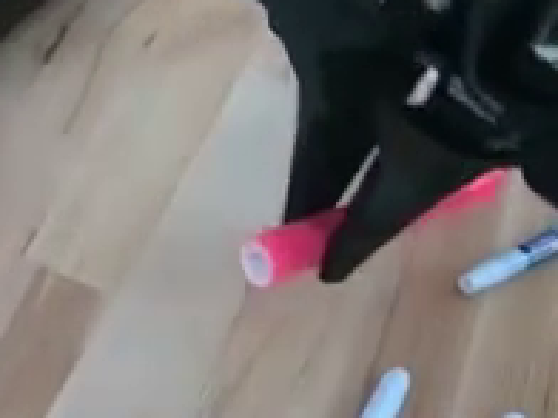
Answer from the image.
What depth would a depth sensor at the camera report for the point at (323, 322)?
354 millimetres
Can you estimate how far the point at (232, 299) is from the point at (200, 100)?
107 millimetres
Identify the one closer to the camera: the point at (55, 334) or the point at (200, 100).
the point at (55, 334)
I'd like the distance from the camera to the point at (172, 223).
367 millimetres
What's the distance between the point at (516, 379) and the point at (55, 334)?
176 millimetres
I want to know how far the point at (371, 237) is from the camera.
294 millimetres
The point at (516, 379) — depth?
360 millimetres
